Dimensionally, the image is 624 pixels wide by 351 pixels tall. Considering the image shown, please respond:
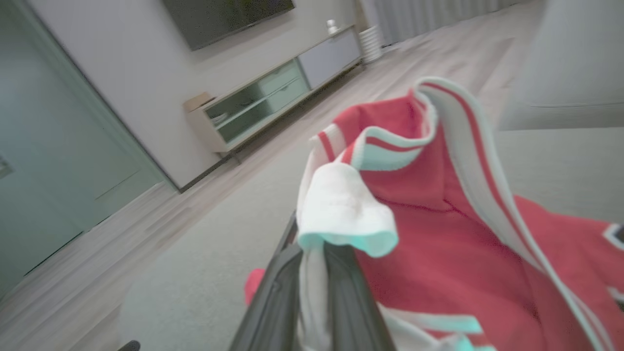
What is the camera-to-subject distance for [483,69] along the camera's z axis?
1363 millimetres

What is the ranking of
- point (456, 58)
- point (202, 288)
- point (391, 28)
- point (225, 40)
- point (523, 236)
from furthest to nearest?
point (391, 28) > point (225, 40) > point (456, 58) > point (202, 288) > point (523, 236)

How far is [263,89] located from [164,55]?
0.745 m

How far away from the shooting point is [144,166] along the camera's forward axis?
2.243 m

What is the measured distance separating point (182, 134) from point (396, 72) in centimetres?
188.0

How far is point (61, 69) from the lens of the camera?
1724mm

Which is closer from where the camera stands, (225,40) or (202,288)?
(202,288)

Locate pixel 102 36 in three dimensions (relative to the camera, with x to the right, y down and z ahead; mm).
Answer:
(-1390, -1049, 1513)

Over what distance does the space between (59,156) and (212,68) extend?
4.729ft

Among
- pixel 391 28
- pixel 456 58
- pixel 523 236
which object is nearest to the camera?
pixel 523 236

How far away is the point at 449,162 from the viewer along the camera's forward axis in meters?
0.126

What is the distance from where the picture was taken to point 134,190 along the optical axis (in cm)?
226.3

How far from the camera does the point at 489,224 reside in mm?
124

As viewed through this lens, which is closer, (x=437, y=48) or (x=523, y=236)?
(x=523, y=236)

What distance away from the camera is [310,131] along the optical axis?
182.0 centimetres

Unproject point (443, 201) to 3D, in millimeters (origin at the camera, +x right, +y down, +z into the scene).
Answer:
(72, 3, 131)

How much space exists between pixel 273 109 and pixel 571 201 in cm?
211.4

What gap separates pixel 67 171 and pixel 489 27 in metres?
3.786

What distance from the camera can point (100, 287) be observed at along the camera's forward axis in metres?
1.306

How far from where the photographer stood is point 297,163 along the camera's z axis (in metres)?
0.489

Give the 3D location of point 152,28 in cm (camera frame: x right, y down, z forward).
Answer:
(-114.6, -119.9, 166.7)

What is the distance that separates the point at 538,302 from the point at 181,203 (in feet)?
6.619

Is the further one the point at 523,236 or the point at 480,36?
the point at 480,36
